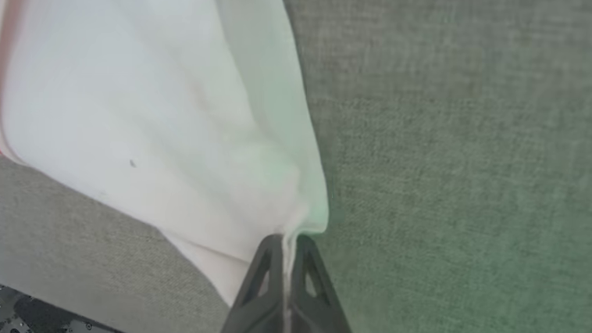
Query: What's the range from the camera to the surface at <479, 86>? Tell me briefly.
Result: 8.8 cm from the camera.
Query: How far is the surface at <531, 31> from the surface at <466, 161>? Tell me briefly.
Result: About 3.0 cm apart.
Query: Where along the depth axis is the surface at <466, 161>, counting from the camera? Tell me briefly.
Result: Around 9.3 cm.
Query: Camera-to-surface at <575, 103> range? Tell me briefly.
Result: Roughly 8.3 cm.
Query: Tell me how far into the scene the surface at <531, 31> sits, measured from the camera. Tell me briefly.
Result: 8.2 cm from the camera.
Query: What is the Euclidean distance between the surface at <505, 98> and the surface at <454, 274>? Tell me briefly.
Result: 4.5 cm
